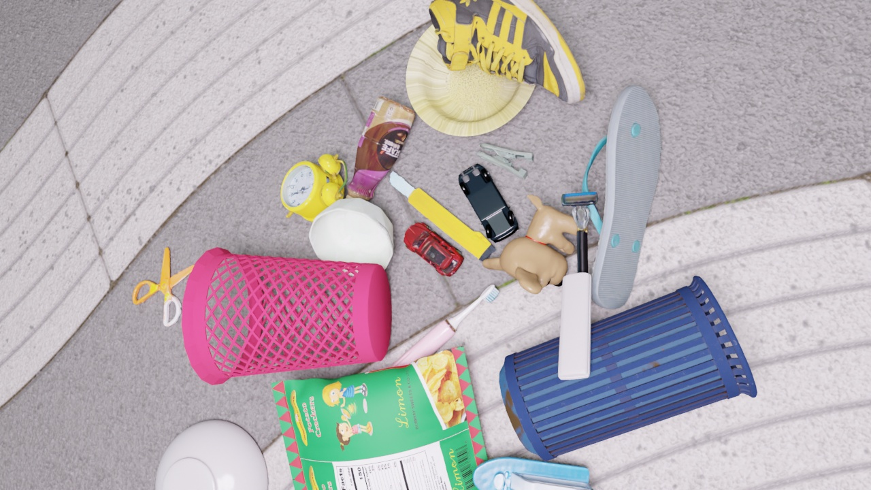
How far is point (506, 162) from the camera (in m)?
0.832
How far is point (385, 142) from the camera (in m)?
0.852
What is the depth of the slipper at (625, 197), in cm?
77.0
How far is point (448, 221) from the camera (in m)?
0.852
